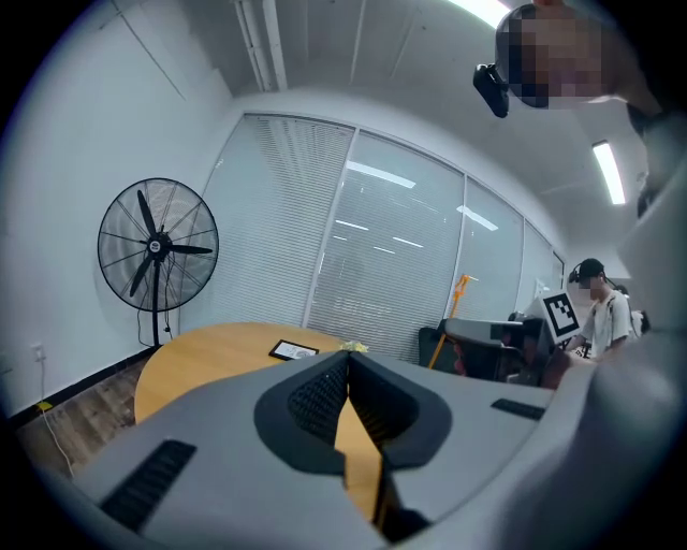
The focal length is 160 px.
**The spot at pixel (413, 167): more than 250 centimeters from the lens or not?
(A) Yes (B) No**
(B) No

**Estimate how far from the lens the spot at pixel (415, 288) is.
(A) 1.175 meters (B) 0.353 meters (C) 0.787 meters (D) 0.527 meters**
(A) 1.175 meters

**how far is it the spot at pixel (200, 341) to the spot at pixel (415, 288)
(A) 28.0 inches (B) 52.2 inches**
(B) 52.2 inches

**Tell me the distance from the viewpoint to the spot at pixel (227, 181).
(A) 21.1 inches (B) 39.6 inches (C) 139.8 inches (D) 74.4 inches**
(B) 39.6 inches

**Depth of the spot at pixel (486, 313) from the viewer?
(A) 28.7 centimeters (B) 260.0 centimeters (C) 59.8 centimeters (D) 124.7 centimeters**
(D) 124.7 centimeters

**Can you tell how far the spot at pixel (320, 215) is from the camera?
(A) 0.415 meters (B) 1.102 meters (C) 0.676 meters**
(B) 1.102 meters

